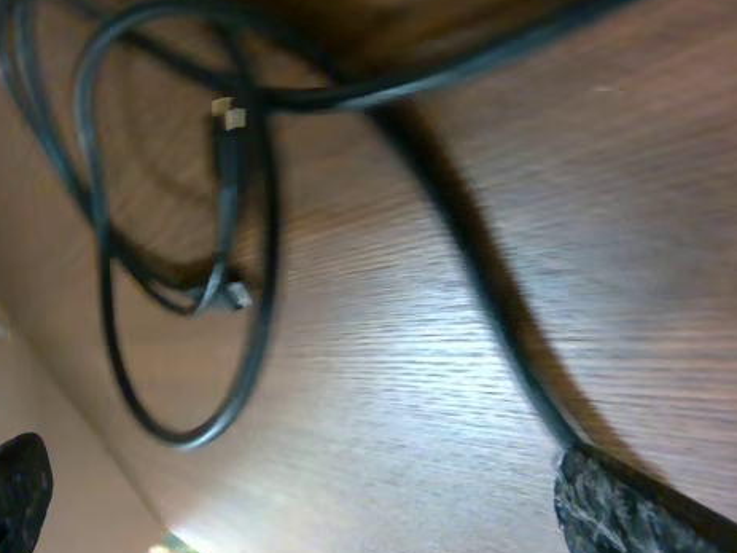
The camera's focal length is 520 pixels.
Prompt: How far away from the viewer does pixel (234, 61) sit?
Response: ~13.1 centimeters

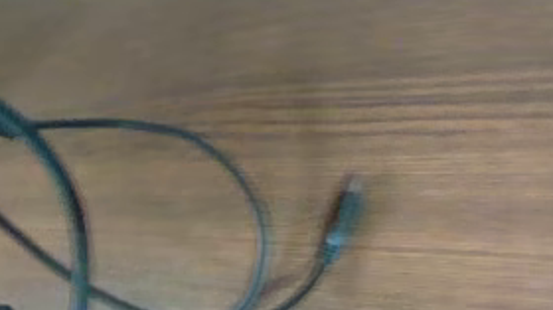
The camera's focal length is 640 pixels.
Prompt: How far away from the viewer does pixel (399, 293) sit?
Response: ~37.0 centimeters

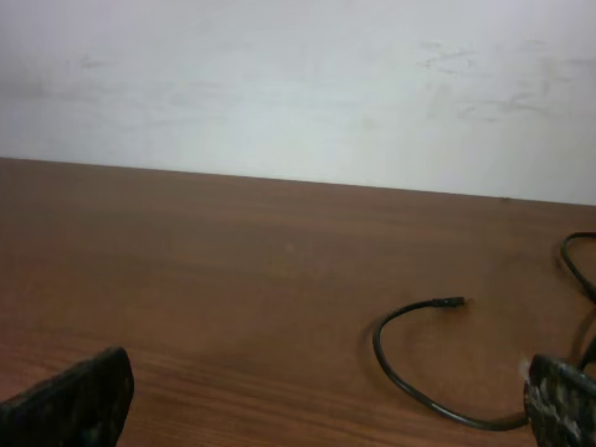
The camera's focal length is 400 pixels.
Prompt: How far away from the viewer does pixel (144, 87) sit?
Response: ~66.6 centimeters

